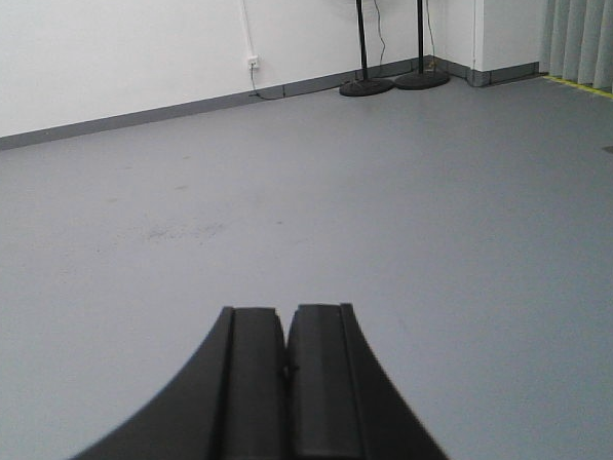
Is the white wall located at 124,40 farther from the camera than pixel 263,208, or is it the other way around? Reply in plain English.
Out of the white wall located at 124,40 and pixel 263,208, the one further from the camera is the white wall located at 124,40.
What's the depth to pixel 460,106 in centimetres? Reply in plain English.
Pixel 460,106 sits 307 cm from the camera.
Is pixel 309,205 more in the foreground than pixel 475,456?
no
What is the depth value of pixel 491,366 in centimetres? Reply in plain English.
The distance between the lens and pixel 491,366 is 128 cm.
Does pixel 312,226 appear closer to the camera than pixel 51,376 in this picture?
no
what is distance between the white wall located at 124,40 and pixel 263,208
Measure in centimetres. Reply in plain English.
The distance from the white wall located at 124,40 to pixel 263,208 is 201 cm.
